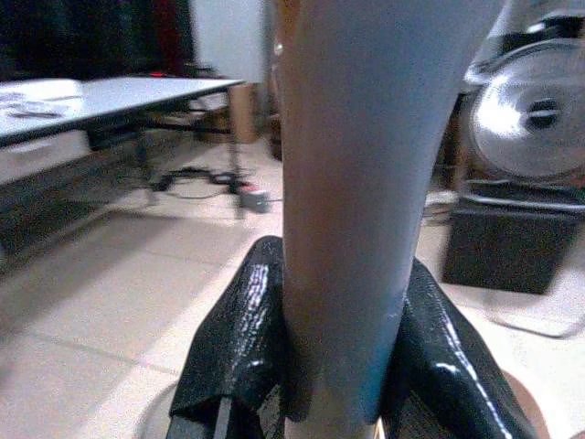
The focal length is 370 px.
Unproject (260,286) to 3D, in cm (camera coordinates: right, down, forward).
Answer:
(-0.6, 1.2, 6.6)

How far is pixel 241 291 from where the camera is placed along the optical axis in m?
0.066

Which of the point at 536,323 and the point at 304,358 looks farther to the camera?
the point at 536,323

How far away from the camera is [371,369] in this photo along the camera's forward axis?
0.062m

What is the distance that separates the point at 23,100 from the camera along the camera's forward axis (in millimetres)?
1090

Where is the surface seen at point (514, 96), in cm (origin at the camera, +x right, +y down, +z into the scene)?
(65.5, -37.3, 110.8)

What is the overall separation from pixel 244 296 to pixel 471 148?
1293 mm

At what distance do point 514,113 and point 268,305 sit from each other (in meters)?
1.285

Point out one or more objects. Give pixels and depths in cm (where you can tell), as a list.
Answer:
- table (101, 96)
- fan (535, 114): 108.7 cm

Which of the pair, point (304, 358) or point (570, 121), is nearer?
point (304, 358)

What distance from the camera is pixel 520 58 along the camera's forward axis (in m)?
1.094

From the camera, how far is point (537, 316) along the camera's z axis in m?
1.119

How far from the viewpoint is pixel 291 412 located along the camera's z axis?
0.071m

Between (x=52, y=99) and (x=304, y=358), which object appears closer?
(x=304, y=358)

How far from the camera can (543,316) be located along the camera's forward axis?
44.02 inches

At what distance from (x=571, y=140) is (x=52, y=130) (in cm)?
139.5

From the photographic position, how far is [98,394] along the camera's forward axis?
0.951 meters
